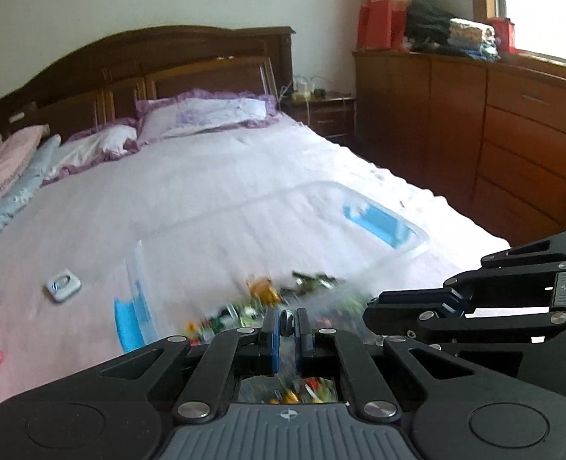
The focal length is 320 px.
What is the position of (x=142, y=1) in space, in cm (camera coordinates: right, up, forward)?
(-85.2, 138.7, 140.6)

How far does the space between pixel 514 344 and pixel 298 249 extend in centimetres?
45.6

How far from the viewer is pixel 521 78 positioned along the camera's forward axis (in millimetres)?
885

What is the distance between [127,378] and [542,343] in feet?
0.45

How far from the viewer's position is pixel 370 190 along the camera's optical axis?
0.74 meters

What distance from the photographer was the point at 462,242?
20.09 inches

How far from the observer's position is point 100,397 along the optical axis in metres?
0.06

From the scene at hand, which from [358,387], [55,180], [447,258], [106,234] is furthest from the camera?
[55,180]

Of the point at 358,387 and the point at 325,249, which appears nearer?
the point at 358,387

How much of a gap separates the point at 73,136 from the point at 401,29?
6.829ft

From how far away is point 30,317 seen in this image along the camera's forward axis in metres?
0.42

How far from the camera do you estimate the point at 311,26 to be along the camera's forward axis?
1.81m

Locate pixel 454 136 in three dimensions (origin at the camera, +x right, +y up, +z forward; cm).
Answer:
(84.3, 46.8, 134.9)

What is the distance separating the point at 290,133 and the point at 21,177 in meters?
1.27

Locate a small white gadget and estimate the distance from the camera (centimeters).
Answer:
[63,285], 47.8 centimeters

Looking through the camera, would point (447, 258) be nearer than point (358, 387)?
No

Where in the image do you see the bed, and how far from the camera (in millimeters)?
[205, 205], 741 millimeters

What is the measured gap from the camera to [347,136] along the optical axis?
6.180ft

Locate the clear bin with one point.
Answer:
[383, 226]

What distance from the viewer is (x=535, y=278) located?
11.7 centimetres
